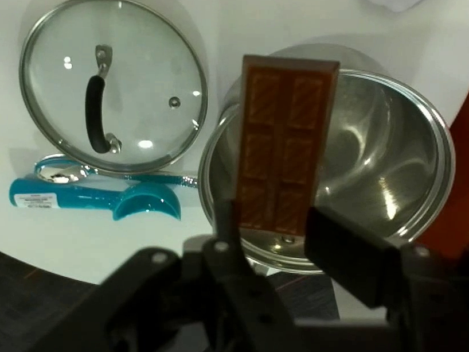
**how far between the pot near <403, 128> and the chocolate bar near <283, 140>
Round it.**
It comes to 23 cm.

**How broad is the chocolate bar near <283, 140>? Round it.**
3 cm

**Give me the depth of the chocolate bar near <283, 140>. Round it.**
Close to 16 cm.

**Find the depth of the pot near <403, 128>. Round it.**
The depth is 35 cm.

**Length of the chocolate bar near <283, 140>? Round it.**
Estimated 7 cm.

